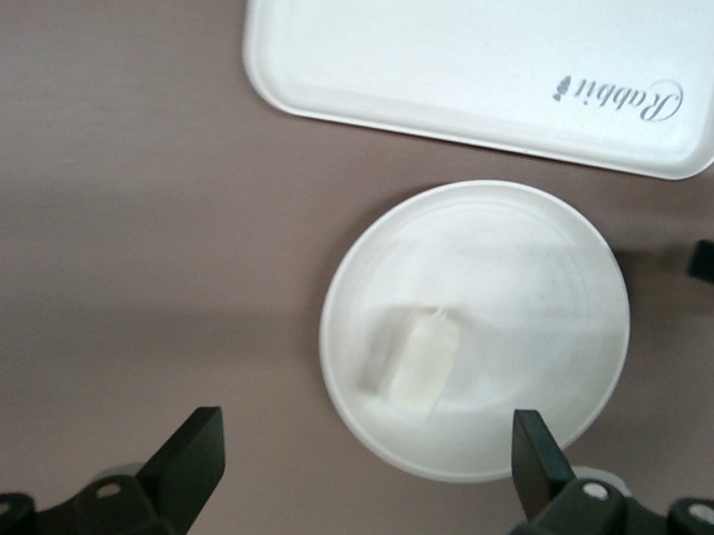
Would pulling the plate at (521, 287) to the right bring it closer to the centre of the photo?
no
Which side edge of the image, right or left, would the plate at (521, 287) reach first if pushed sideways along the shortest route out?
right
